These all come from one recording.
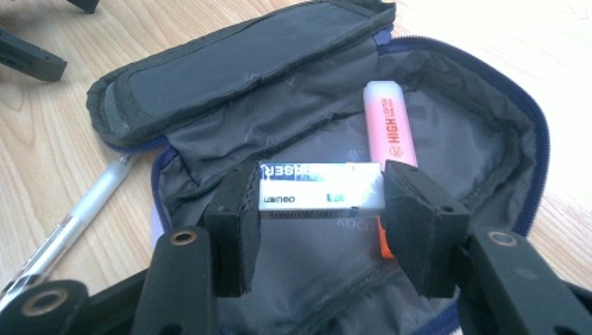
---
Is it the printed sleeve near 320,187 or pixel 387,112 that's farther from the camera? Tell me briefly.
I'd go with pixel 387,112.

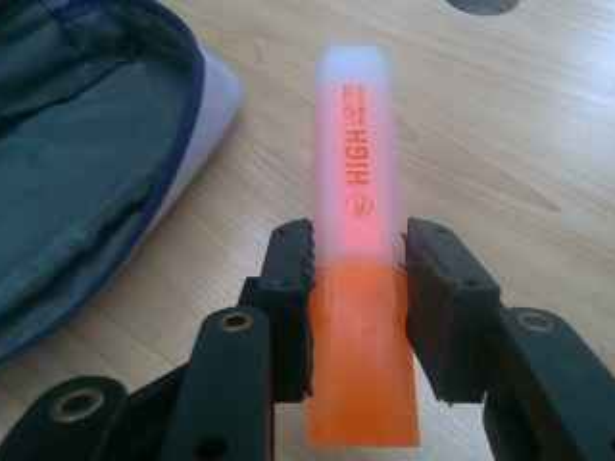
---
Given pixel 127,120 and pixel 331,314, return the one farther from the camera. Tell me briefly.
My answer is pixel 127,120.

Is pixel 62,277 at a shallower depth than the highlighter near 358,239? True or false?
False

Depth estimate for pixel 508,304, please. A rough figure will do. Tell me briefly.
Roughly 16 cm.

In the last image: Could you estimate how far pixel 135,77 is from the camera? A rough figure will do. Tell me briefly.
That's 22 cm.

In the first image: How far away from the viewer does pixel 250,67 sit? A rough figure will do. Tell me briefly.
Looks like 20 cm.

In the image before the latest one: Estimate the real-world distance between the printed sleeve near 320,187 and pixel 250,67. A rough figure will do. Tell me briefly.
The distance is about 13 cm.

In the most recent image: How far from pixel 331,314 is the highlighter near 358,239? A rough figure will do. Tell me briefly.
Around 2 cm, point to point.

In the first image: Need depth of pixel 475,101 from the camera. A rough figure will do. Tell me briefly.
Roughly 20 cm.

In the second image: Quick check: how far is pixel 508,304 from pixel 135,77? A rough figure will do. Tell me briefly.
Straight line: 21 cm.

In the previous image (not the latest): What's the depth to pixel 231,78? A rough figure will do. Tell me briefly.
Close to 19 cm.

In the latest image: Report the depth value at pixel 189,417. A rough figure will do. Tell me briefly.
Its depth is about 5 cm.

